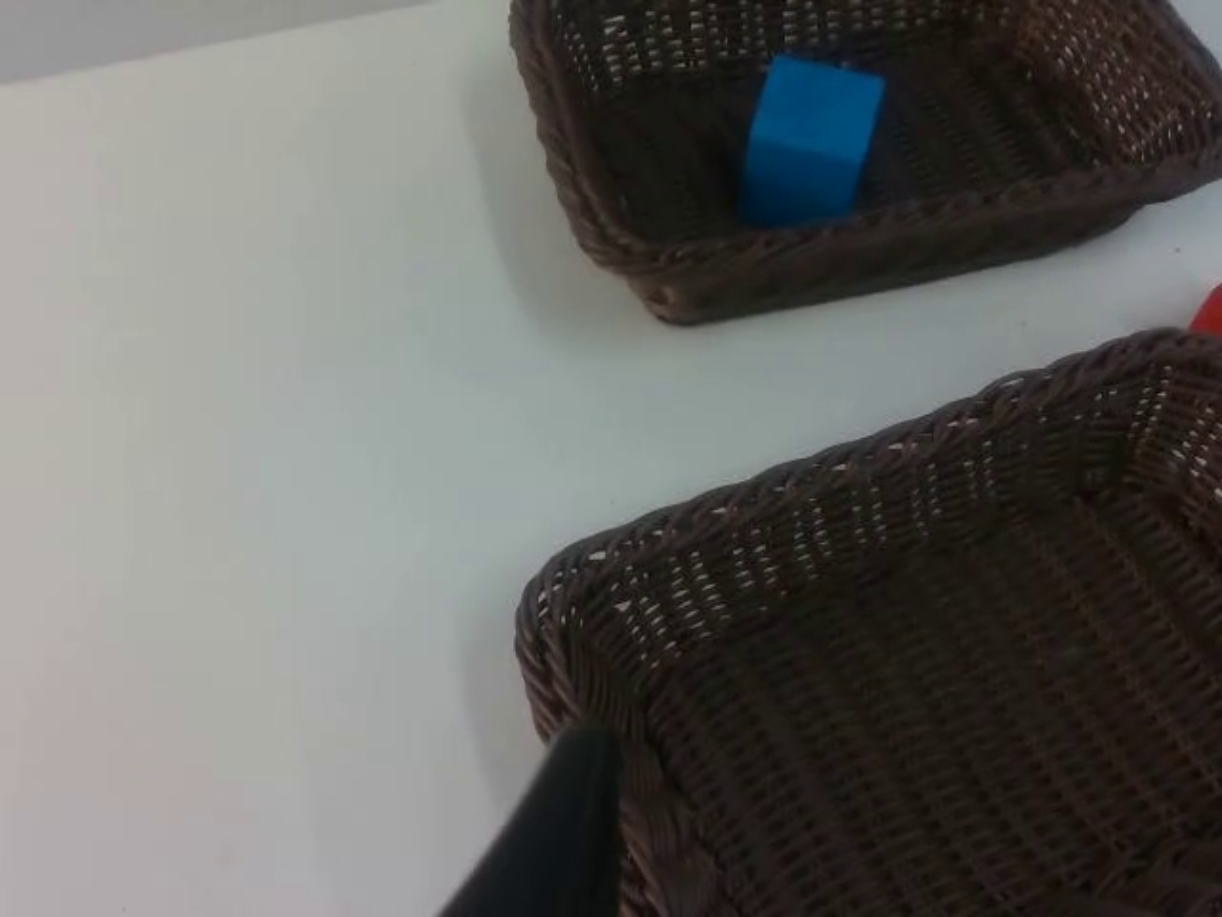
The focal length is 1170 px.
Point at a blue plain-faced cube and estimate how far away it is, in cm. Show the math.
Position in the image: (816, 113)
Opposite edges: (751, 134), (863, 162)
Size in pixels = √((863 - 751)² + (162 - 134)²) = 115 px
Real size ≈ 4.8 cm
Depth = focal length · real size / size in pixels = 1170 · 4.8 / 115 = 48.8 cm
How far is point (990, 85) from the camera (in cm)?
58.5
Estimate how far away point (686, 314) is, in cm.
50.9
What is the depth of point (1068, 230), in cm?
52.1
